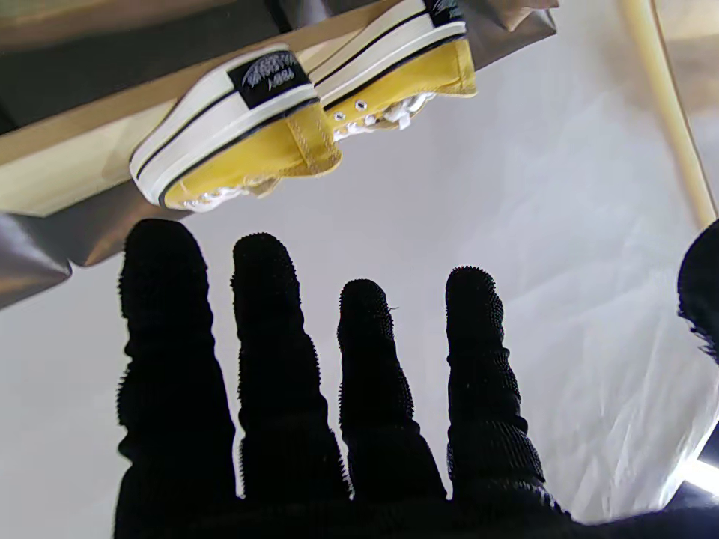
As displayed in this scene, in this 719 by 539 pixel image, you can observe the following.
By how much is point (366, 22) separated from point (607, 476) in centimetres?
78.0

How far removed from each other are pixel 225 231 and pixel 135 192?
0.303ft

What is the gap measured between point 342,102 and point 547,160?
1.619ft

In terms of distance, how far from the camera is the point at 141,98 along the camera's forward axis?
221 millimetres

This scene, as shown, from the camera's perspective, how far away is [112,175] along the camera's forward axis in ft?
1.105

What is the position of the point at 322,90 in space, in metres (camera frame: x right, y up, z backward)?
(-0.026, 0.125, -0.284)

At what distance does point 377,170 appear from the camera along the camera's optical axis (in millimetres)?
527

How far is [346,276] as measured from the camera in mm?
499

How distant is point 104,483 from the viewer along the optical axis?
0.383m

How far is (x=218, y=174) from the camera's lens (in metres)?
0.240

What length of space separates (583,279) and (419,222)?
0.331 m

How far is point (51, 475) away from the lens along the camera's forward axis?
365mm

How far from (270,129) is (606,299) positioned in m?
0.683

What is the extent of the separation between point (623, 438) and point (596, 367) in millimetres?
148

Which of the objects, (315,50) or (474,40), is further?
(474,40)

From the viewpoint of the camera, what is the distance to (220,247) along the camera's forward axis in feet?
1.448

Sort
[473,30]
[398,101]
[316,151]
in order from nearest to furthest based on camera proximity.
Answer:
[316,151] → [398,101] → [473,30]

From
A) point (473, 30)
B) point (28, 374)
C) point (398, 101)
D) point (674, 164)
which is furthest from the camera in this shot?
point (674, 164)

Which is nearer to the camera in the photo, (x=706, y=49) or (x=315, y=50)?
(x=315, y=50)

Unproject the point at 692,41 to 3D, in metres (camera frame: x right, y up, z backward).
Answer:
(0.709, 0.486, -0.843)

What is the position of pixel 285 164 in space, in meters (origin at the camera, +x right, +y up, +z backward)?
(-0.042, 0.060, -0.232)

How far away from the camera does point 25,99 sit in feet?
1.207
